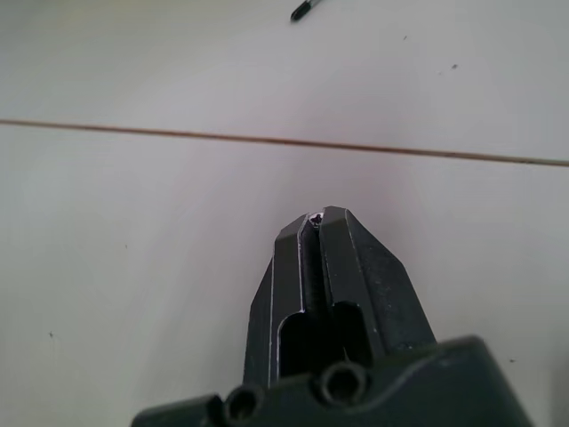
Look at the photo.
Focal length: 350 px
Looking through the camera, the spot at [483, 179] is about 5 in away.
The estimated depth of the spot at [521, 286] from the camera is 4 in.
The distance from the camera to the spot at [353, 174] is 5 in.
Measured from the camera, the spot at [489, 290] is 4 in away.
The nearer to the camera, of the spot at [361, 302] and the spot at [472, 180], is the spot at [361, 302].
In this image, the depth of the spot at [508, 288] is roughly 4 in.
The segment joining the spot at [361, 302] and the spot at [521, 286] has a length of 3 in.
